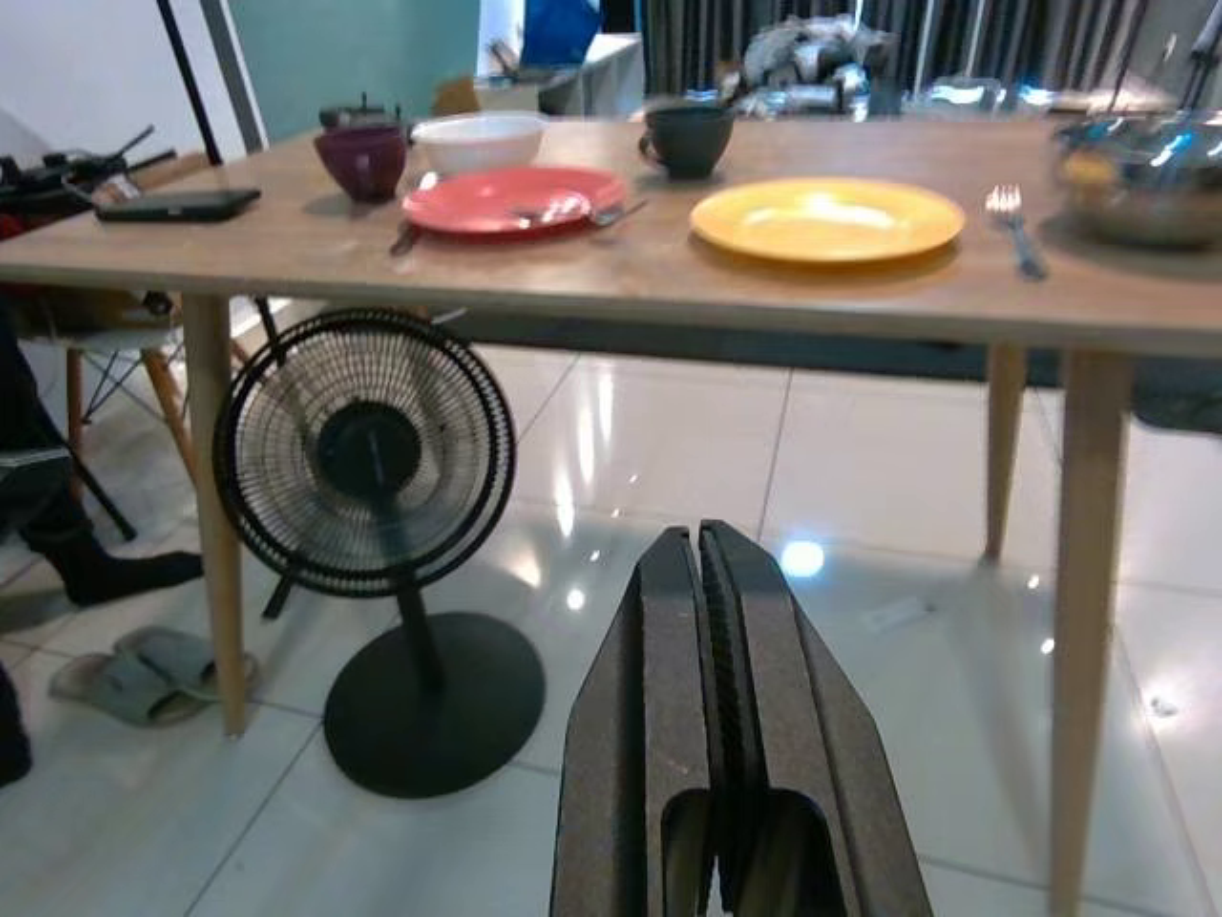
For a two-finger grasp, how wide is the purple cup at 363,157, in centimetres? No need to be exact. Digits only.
8
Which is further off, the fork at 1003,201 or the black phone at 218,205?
black phone
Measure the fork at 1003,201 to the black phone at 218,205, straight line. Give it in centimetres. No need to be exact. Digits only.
78
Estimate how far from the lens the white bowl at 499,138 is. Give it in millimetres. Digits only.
850
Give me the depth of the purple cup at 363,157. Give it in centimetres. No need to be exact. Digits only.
79
